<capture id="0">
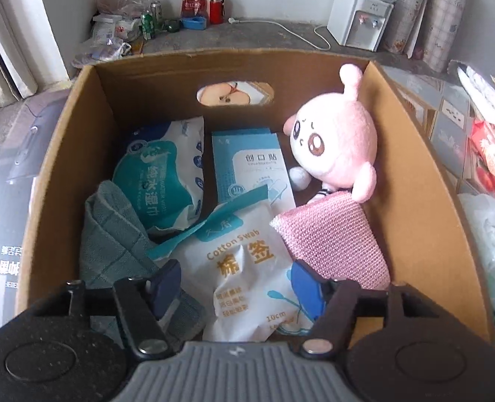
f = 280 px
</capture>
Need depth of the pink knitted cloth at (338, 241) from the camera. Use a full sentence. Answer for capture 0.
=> The depth of the pink knitted cloth at (338, 241) is 9.0 inches.
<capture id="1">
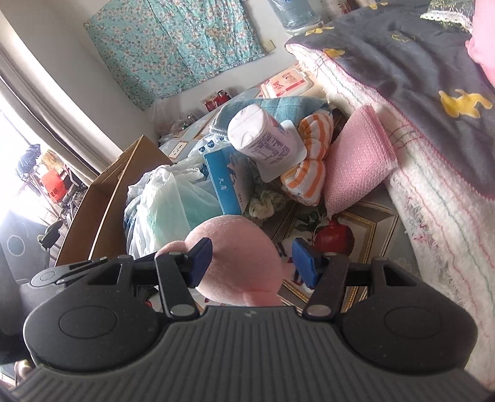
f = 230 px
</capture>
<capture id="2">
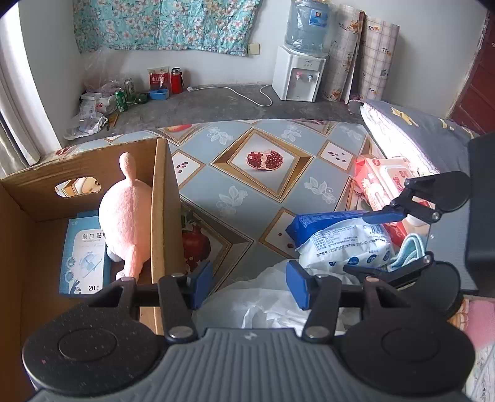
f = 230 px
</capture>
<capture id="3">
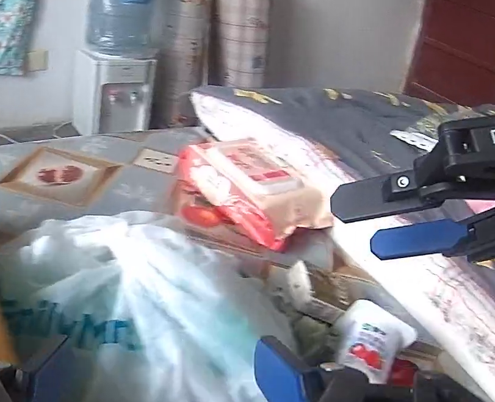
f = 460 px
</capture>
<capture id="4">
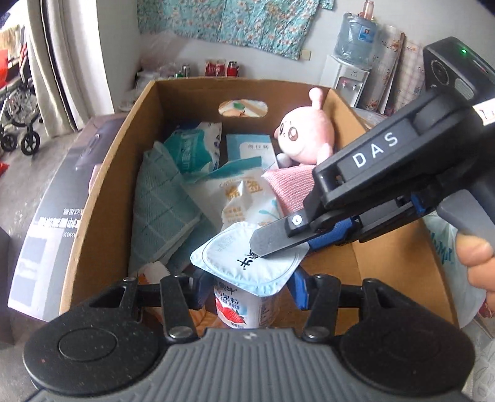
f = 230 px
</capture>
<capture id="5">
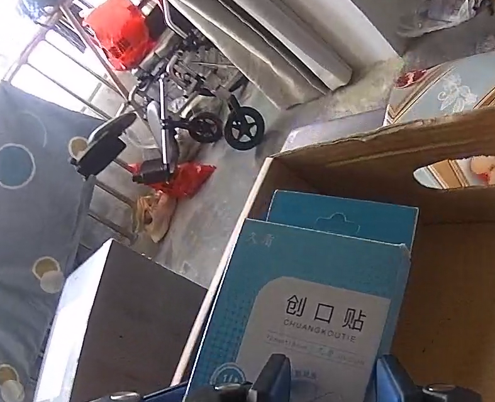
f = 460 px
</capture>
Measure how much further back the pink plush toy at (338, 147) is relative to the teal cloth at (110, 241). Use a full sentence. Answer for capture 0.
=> From the camera, the pink plush toy at (338, 147) is more distant than the teal cloth at (110, 241) by 1.7 inches.
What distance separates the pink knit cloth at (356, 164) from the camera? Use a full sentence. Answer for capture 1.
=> The pink knit cloth at (356, 164) appears at a camera distance of 7.9 inches.
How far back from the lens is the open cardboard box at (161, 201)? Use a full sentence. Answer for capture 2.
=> The z-distance from the camera to the open cardboard box at (161, 201) is 7.0 inches.
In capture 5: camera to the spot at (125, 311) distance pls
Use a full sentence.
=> The depth at the spot at (125, 311) is 46.8 inches.
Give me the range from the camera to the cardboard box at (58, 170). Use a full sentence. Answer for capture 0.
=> The photo places the cardboard box at (58, 170) at a depth of 6.5 inches.
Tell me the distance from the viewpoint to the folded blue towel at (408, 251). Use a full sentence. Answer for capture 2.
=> The z-distance from the camera to the folded blue towel at (408, 251) is 8.2 inches.
